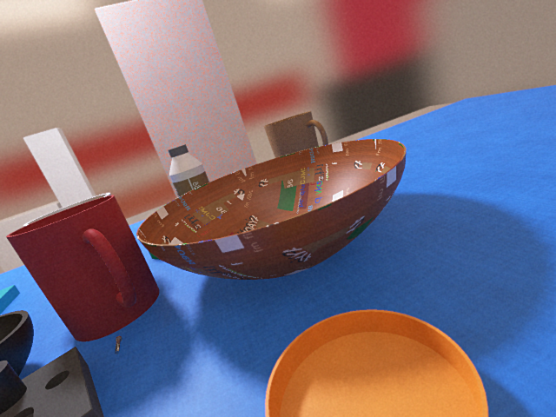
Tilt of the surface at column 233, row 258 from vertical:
27 deg
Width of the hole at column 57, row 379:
13 millimeters
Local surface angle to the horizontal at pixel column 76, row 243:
90 deg
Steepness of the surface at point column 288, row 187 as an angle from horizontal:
45 deg
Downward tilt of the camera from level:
17 deg
